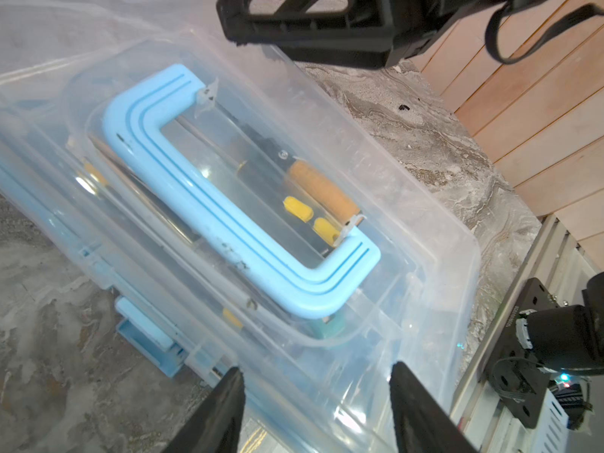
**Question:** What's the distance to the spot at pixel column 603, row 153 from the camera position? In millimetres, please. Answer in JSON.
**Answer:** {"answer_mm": 418}

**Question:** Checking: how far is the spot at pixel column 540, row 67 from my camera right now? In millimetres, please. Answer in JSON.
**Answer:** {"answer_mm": 442}

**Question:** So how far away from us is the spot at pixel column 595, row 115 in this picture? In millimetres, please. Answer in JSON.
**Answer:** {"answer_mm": 410}

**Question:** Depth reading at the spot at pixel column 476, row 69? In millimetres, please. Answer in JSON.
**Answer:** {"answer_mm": 512}

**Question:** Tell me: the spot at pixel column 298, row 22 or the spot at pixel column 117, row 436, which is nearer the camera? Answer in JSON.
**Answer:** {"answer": "spot at pixel column 298, row 22"}

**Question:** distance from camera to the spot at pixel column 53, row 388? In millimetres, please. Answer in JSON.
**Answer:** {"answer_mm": 159}

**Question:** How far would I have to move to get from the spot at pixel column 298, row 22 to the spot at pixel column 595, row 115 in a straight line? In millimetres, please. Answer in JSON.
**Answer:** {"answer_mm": 592}

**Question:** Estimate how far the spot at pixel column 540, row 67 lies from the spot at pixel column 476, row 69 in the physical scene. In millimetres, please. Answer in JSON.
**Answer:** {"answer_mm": 105}

